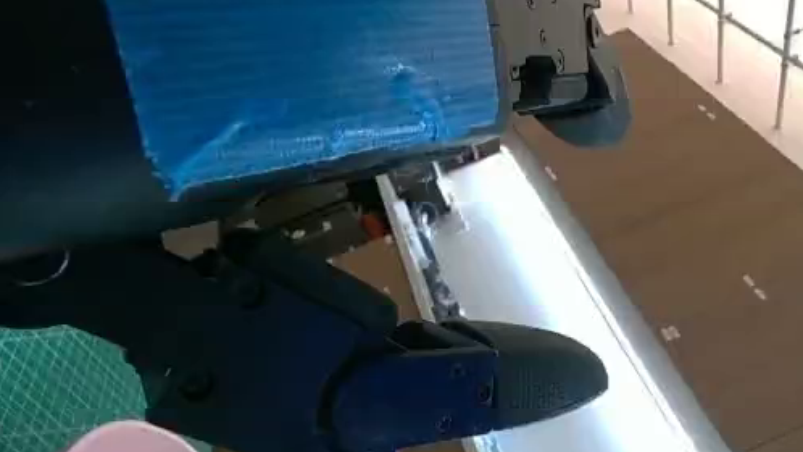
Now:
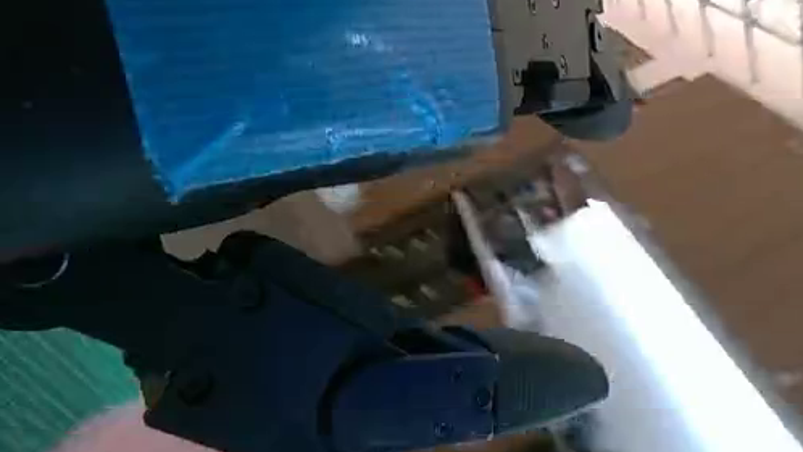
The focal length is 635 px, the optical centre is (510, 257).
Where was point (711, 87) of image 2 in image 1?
[630, 44]
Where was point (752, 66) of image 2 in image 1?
[670, 28]
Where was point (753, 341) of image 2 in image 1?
[646, 296]
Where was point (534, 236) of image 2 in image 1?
[442, 181]
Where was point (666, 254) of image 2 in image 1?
[571, 207]
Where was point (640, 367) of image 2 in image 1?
[538, 316]
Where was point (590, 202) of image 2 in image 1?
[502, 149]
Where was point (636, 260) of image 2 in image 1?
[541, 211]
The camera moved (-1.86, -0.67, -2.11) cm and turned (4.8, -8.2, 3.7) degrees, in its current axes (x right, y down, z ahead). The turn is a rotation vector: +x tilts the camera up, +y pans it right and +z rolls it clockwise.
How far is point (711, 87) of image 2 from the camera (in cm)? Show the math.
Same point in image 1: (630, 44)
Lens distortion: small
With the camera's turn undone = (630, 44) rotated by (-4.8, 8.2, -3.7) degrees = (710, 85)
Disparity in y = 85 - 87 = -2 px, too small to triangulate
Depth by eye ≈ 314.6 cm
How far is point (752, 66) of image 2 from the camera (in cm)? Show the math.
Same point in image 1: (670, 28)
Lens distortion: small
With the camera's turn undone = (670, 28) rotated by (-4.8, 8.2, -3.7) degrees = (751, 65)
Disparity in x = 751 - 752 = -1 px, too small to triangulate
Depth by eye ≈ 392.7 cm
